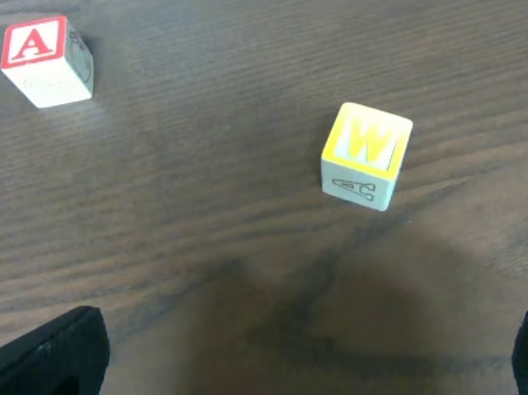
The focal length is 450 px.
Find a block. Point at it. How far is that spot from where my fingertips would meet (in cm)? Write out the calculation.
Where the fingertips would meet: at (301, 332), depth ≈ 9.5 cm
Block: at (365, 148), depth ≈ 17.4 cm
Ahead = object depth - fingertip depth = 17.4 - 9.5 = 7.9 cm
Right of the fingertips ≈ 2.4 cm
Down from the fingertips ≈ -4.4 cm
Straight-line distance = √(ahead² + right² + down²) = √(7.9² + 2.4² + (-4.4)²) = 9.4 cm
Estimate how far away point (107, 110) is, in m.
0.228
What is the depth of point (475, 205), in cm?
19.4
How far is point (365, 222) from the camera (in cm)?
19.3
